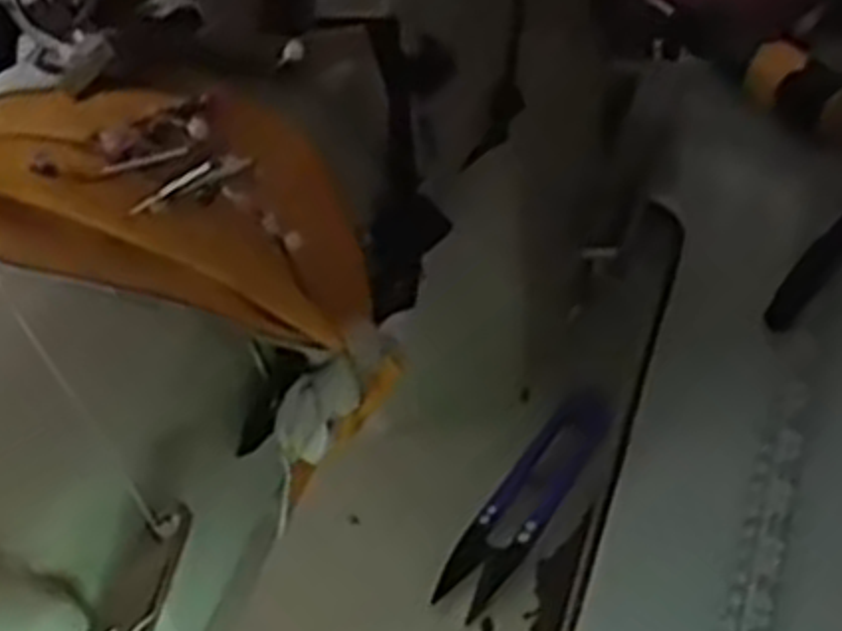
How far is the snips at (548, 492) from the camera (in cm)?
48.7
